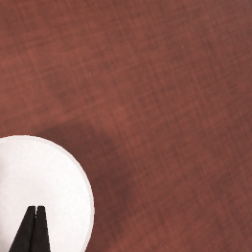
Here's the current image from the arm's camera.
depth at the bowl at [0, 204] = 0.166 metres
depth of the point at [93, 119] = 0.218 metres
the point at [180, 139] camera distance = 0.269 metres
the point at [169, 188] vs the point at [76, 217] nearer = the point at [76, 217]
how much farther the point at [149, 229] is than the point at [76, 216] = 0.050 metres
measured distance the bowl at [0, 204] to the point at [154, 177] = 0.136 metres
